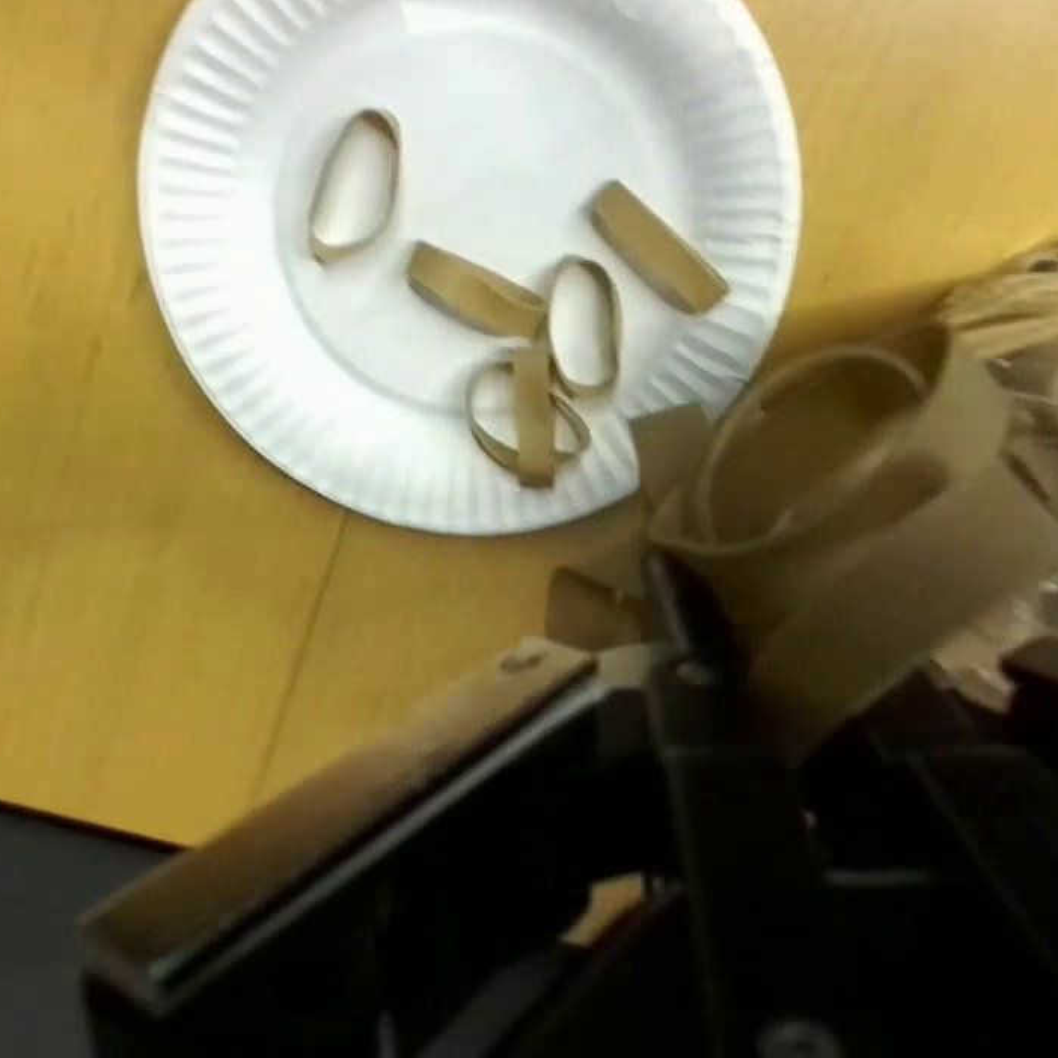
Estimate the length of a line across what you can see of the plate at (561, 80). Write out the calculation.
True size ≈ 22.3 cm
Opposite edges: (146, 253), (795, 253)
Apparent size = 795 - 146 = 649 px
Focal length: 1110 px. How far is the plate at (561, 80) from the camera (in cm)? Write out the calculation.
Distance = focal length * true size / apparent size = 1110 * 22.3 / 649 = 38.1 cm
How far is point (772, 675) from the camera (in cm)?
11.9
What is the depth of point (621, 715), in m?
0.123
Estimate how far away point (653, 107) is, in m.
0.373
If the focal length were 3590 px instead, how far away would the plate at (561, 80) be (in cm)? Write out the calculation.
Distance = focal length * true size / apparent size = 3590 * 22.3 / 649 = 123.4 cm
